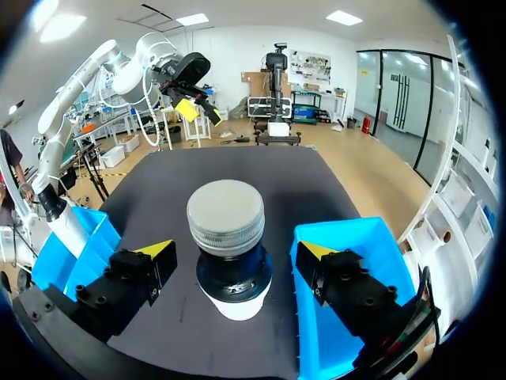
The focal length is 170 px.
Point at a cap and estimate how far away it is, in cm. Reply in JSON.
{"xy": [225, 209], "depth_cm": 8.0}
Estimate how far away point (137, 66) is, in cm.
29.8
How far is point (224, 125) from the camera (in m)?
3.43
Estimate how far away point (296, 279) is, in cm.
20.8
